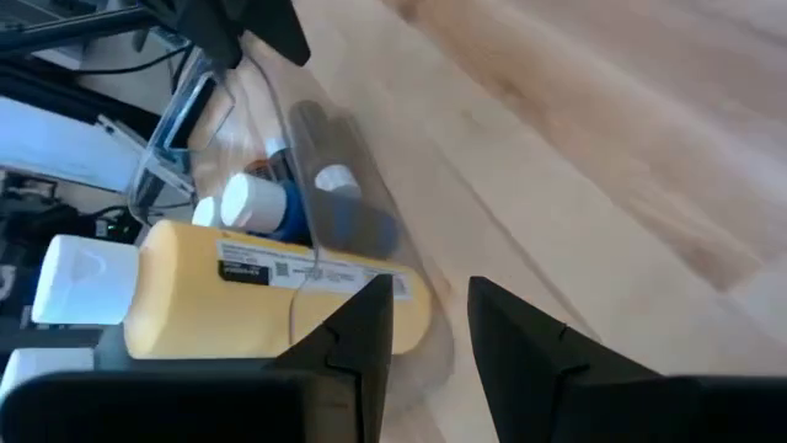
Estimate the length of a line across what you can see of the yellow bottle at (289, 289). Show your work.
Physical span ≈ 17.0 cm
Opposite edges: (37, 289), (428, 289)
Span in the image = 428 - 37 = 391 px
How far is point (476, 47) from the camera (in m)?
0.24
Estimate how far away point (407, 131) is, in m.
0.27
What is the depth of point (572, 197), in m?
0.18
